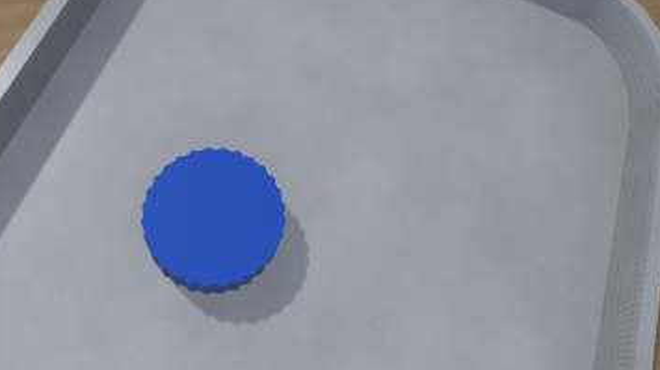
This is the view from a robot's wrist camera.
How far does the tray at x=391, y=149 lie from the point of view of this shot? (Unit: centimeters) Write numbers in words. Twenty centimetres.
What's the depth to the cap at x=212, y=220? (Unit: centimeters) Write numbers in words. Sixteen centimetres.
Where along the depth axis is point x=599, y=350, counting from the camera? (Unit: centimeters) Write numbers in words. Nineteen centimetres.
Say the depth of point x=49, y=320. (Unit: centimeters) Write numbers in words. Sixteen centimetres.
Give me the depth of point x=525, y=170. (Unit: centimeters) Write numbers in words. Twenty centimetres.
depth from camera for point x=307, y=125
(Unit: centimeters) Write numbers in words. Nineteen centimetres.
